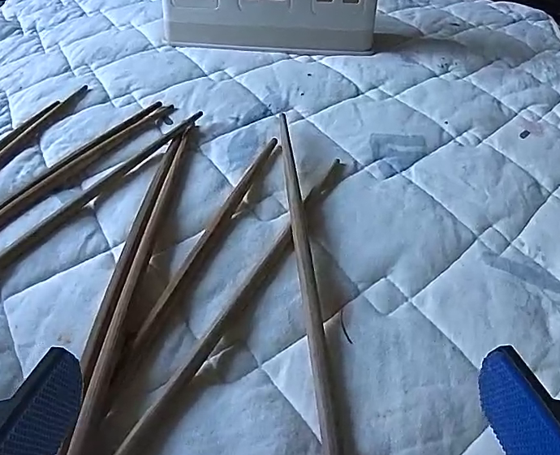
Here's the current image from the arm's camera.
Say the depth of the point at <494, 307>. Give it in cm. 22 centimetres
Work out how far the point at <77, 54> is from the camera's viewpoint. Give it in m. 0.41 metres
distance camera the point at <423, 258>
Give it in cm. 24 centimetres
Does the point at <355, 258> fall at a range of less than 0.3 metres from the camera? Yes
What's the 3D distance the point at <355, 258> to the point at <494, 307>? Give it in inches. 3 inches
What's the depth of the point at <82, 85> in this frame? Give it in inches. 14 inches
